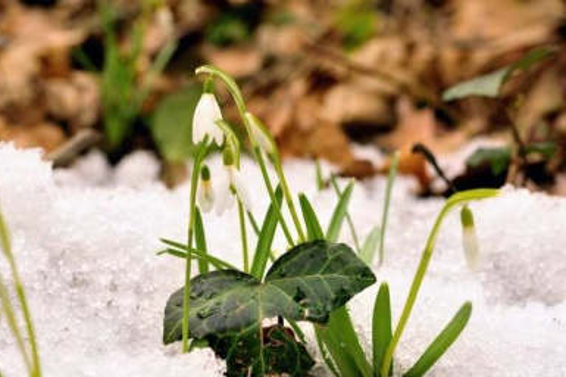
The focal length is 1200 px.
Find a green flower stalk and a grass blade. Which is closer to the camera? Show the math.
Green flower stalk: at (425, 267), depth ≈ 37.0 cm
Grass blade: at (387, 203), depth ≈ 50.7 cm
Comparison: 37.0 < 50.7
Closer: green flower stalk
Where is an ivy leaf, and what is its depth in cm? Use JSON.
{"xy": [259, 301], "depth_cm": 38.8}
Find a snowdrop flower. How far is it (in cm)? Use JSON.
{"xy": [208, 117], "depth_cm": 38.4}
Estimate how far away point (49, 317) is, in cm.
41.9
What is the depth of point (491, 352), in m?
0.410
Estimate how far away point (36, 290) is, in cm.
43.6
